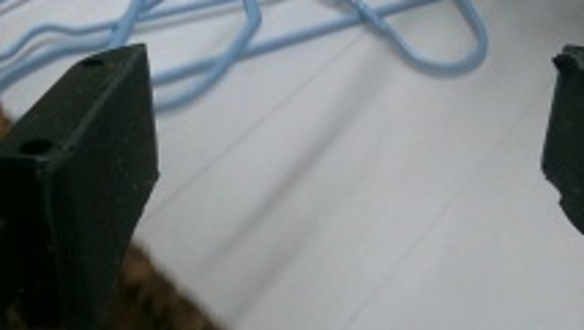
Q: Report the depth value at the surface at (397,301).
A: approx. 235 millimeters
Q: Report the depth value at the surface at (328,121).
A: approx. 282 millimeters
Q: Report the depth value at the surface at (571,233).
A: approx. 252 millimeters
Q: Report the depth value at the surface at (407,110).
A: approx. 286 millimeters
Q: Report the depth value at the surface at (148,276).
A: approx. 116 millimeters
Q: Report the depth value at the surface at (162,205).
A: approx. 257 millimeters
